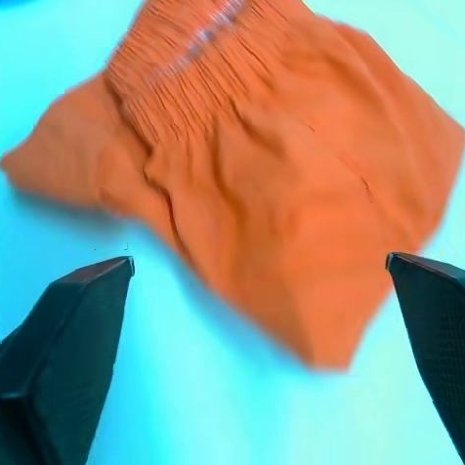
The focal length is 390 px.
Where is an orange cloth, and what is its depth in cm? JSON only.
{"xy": [281, 153], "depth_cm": 18.6}
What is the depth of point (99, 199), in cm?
17.8
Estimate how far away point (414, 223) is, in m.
0.209
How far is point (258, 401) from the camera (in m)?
0.171
